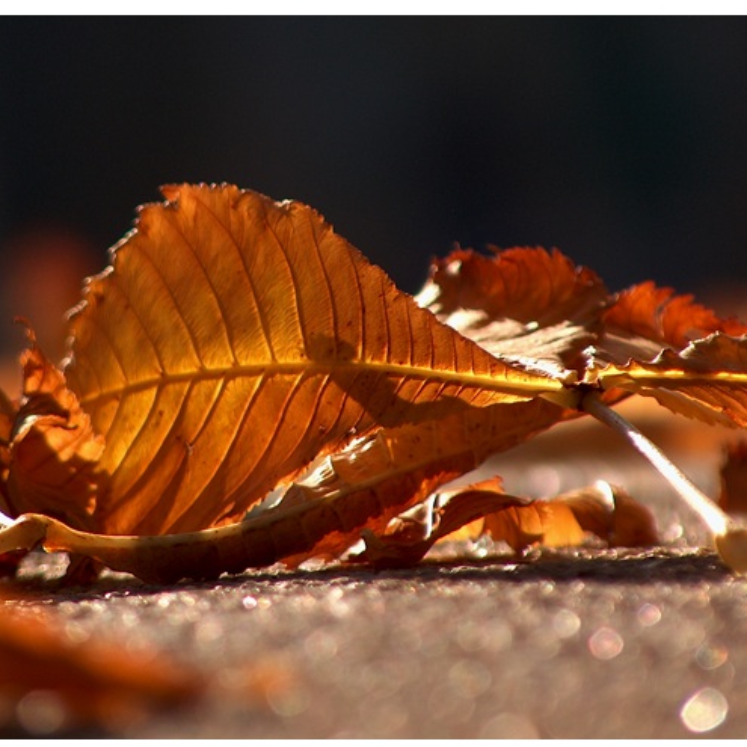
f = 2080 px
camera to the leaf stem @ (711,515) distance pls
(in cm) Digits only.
41.5
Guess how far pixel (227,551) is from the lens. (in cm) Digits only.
46.4
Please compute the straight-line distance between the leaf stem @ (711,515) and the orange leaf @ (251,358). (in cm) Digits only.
11.6
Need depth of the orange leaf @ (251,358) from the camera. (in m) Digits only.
0.476
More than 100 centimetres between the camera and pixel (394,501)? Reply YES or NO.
NO.
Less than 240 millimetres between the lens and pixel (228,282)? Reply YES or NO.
NO.
